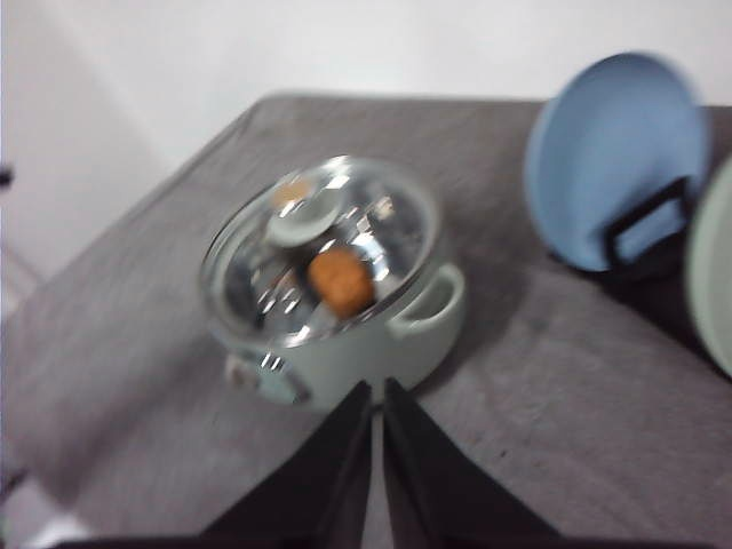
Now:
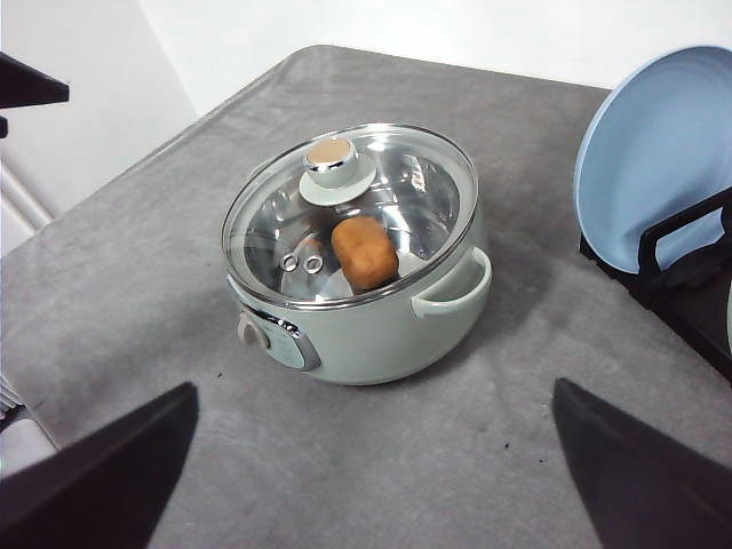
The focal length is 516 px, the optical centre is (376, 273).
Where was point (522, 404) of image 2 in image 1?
[511, 411]
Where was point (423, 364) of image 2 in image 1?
[412, 384]
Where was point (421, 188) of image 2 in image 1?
[386, 215]
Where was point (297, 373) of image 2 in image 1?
[289, 409]
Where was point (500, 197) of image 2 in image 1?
[467, 214]
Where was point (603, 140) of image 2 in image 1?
[552, 149]
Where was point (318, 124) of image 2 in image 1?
[285, 166]
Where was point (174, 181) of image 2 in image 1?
[152, 237]
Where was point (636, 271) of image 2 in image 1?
[604, 269]
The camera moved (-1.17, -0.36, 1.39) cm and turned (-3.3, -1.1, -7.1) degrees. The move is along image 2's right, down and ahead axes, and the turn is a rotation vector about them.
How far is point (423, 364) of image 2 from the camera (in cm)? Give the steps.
In image 1: (412, 384)
Lens distortion: small
With the camera's turn undone = (412, 384) rotated by (3.3, 1.1, 7.1) degrees = (409, 358)
Disparity in x = 409 - 423 = -14 px
Pixels from centre = 409 - 376 = 33 px
Depth = (focal length * move right - pixels from centre * move ahead) / disparity = (516 * (-1.17) - 33 * 1.39) / (-14) = (-603.72 - 45.87) / (-14) = -649.59 / (-14) = 46.4 cm
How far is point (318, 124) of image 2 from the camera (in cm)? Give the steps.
In image 1: (285, 166)
Lens distortion: small
With the camera's turn undone = (285, 166) rotated by (3.3, 1.1, 7.1) degrees = (310, 125)
Disparity in x = 310 - 318 = -8 px, too small to triangulate
Depth ~ 84.8 cm
